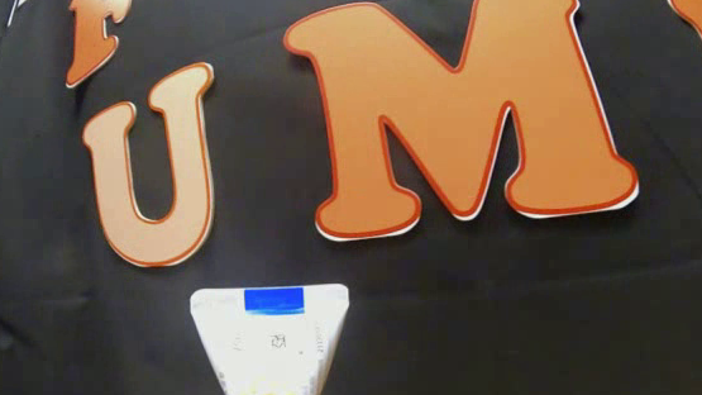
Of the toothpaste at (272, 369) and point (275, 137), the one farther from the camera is point (275, 137).
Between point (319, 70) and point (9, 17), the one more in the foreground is point (319, 70).
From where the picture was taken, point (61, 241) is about 703 mm away.
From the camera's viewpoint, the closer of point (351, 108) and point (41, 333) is point (351, 108).
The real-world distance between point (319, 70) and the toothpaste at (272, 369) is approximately 470 mm.
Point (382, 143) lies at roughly 478 mm from the camera.
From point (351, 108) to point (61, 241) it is 685 mm.
